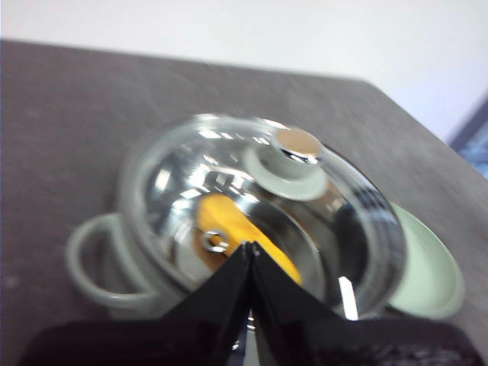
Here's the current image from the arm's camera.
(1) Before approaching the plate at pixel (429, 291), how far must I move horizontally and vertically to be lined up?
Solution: Shift it 9.5 inches to the right and 9.0 inches down.
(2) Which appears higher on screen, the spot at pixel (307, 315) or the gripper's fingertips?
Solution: In the picture, the gripper's fingertips appear higher than the spot at pixel (307, 315).
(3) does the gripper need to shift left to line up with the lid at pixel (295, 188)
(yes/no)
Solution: no
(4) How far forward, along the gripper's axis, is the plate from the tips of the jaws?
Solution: 10.7 inches ahead.
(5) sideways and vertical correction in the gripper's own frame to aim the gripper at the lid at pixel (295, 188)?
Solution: To center the lid at pixel (295, 188) on the tool axis, the gripper moves 1.3 inches to the right and 0.8 inches down.
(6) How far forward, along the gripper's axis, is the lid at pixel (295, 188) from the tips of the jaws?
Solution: Roughly 4.9 inches ahead of the tips.
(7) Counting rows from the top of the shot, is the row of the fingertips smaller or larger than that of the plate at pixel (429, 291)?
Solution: The row number is smaller for the fingertips.
